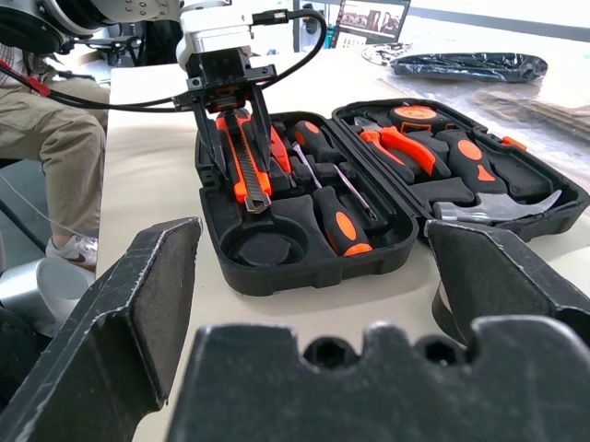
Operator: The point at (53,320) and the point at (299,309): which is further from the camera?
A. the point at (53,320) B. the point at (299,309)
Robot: A. the point at (53,320)
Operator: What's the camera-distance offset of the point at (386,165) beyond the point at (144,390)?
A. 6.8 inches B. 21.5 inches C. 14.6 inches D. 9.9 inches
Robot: D. 9.9 inches
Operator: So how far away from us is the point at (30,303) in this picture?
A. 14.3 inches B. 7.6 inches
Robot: A. 14.3 inches
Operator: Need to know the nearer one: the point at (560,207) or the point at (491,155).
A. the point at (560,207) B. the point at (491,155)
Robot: A. the point at (560,207)
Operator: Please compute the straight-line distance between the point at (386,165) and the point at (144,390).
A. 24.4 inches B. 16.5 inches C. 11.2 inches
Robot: C. 11.2 inches
